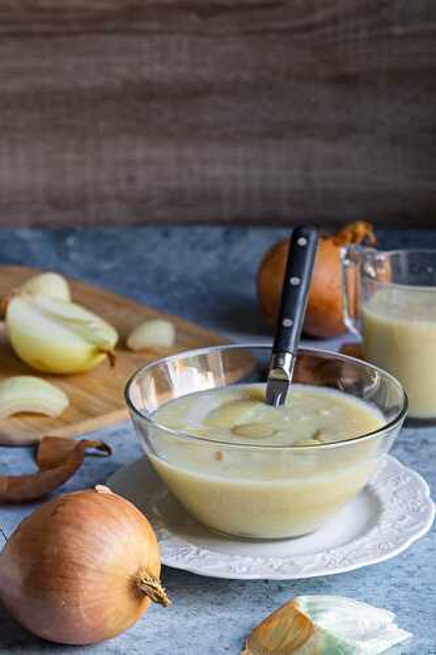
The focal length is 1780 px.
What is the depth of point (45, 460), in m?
1.001
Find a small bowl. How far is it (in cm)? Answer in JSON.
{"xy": [262, 469], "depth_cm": 85.6}
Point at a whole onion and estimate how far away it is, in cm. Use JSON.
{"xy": [321, 280], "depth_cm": 117.9}
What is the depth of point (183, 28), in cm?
141.0
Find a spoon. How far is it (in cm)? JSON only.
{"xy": [291, 312], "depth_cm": 97.8}
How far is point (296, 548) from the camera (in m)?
0.878
